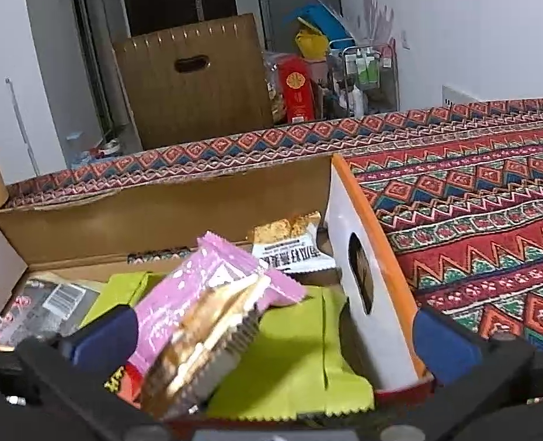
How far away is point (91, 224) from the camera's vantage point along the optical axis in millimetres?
362

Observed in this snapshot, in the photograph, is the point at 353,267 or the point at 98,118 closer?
the point at 353,267

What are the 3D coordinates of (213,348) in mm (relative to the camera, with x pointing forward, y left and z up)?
(134, 19, -41)

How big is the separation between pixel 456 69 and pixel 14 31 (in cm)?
252.9

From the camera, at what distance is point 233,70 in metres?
1.123

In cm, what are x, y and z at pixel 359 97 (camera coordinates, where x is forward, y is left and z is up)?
(199.5, -42.0, 58.7)

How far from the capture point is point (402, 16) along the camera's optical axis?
1676 mm

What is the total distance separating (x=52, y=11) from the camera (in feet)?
8.319

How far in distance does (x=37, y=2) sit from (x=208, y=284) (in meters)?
2.954

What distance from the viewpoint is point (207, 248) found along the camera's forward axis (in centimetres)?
24.5

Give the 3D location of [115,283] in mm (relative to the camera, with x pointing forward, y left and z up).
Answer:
(307, 116, -47)

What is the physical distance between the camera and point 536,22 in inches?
31.85

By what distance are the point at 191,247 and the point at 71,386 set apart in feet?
1.010

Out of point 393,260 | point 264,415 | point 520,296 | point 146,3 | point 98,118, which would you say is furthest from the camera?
point 146,3

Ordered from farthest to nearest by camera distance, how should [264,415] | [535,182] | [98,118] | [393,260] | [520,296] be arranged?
1. [98,118]
2. [535,182]
3. [520,296]
4. [393,260]
5. [264,415]

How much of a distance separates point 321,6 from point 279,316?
2.604 m

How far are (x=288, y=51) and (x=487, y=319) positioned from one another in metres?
2.900

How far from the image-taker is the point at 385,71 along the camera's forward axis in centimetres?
193.0

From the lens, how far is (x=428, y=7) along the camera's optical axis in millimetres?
1406

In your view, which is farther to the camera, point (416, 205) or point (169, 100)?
point (169, 100)

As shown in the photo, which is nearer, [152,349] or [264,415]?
[264,415]

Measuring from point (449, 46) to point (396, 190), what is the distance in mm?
1163

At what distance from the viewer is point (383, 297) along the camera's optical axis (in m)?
0.210
